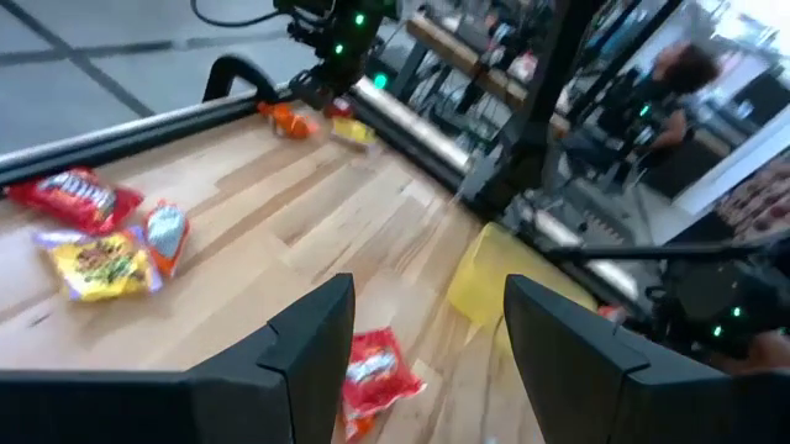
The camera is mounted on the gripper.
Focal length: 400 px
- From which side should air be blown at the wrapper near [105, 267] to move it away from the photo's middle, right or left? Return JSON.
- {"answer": "right"}
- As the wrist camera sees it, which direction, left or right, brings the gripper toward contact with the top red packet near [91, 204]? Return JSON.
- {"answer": "left"}
